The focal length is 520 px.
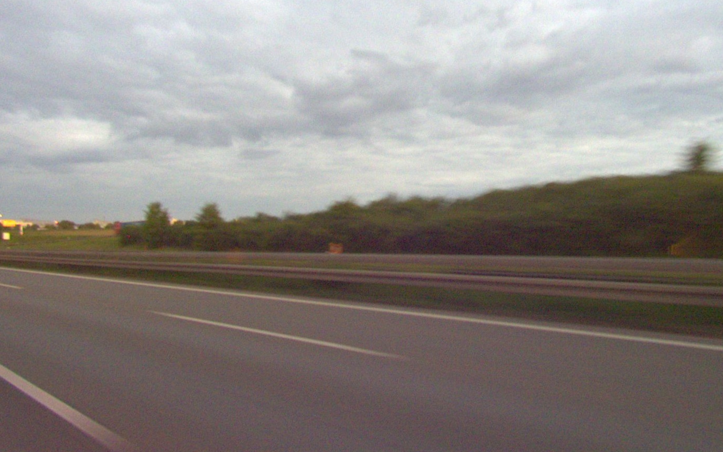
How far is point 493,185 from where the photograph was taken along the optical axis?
177ft

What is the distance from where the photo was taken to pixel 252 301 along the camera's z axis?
1440 centimetres

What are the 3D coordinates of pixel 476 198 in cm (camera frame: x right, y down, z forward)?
(1187, -270, 5326)

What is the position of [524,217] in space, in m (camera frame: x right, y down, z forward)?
(13.15, -0.68, 41.42)

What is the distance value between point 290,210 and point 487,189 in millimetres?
27652

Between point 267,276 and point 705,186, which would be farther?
point 705,186

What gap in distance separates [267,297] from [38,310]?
554 cm

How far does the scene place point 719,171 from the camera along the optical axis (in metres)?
40.1

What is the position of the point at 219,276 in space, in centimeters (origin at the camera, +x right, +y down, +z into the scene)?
(-533, 185, 2017)

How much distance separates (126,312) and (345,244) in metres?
43.0

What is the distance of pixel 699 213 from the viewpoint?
109 ft

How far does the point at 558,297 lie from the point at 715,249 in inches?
1189

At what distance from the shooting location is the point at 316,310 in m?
12.1

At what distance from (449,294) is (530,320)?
3.53 meters

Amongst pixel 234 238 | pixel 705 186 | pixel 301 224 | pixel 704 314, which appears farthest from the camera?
pixel 234 238

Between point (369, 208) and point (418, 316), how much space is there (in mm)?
50213

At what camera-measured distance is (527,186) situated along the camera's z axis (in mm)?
49432

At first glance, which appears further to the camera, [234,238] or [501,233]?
[234,238]

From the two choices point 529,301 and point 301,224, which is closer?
point 529,301

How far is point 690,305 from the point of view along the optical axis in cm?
861

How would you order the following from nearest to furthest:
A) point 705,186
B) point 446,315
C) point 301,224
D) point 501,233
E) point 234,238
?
point 446,315, point 705,186, point 501,233, point 301,224, point 234,238

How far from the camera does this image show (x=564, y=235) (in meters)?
39.4

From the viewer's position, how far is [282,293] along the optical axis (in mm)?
16058
